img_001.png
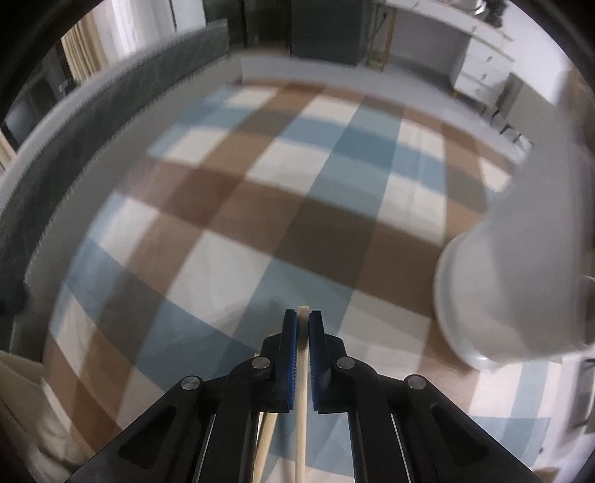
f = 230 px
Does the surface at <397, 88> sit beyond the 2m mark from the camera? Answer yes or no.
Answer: No
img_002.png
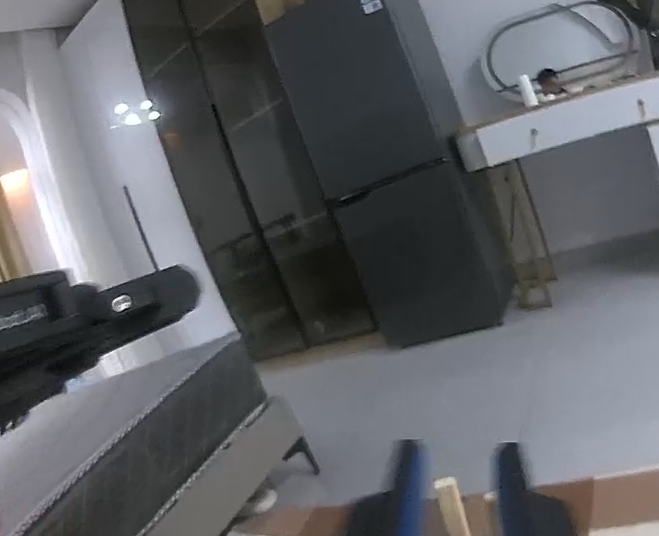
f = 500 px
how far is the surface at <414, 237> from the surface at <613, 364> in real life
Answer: 0.857m
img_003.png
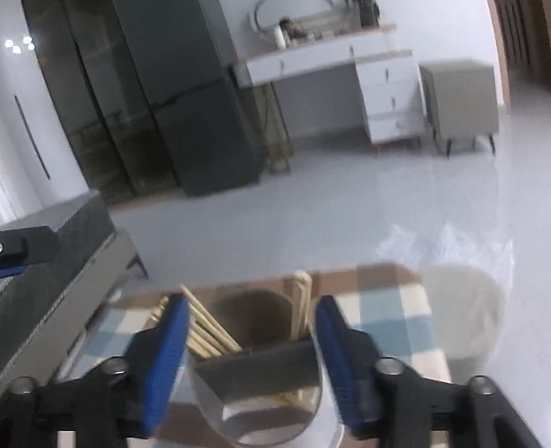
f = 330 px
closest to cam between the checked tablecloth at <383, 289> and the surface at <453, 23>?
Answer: The checked tablecloth at <383, 289>
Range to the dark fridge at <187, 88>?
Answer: 1.653m
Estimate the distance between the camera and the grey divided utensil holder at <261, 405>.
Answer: 0.258m
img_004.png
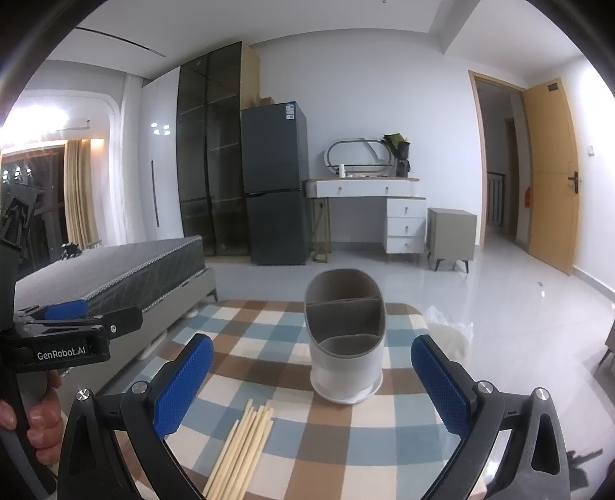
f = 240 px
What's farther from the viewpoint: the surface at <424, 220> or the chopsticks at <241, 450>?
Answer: The surface at <424, 220>
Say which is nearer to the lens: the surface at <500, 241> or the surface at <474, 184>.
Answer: The surface at <474, 184>
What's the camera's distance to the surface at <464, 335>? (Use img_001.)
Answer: 0.111m
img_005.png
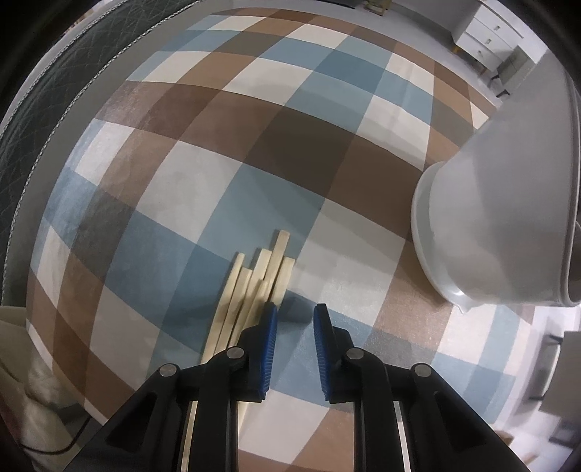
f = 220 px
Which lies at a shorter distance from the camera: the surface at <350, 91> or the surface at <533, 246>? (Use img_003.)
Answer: The surface at <533, 246>
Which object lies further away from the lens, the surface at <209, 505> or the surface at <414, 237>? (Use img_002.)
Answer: The surface at <414, 237>
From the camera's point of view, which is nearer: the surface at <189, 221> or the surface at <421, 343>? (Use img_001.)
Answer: The surface at <421, 343>
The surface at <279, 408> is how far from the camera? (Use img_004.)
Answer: 0.312m
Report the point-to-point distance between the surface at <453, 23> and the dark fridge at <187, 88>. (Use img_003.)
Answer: 1.795m
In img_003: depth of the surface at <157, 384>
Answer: 0.077m
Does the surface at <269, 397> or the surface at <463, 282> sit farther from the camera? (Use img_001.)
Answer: The surface at <463, 282>
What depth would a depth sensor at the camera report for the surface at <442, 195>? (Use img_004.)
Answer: 2.057m
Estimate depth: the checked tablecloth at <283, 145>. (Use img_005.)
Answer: 0.148m
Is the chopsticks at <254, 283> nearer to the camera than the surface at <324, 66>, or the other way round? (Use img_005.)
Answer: The chopsticks at <254, 283>
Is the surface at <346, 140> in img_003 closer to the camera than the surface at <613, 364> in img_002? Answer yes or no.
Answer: No
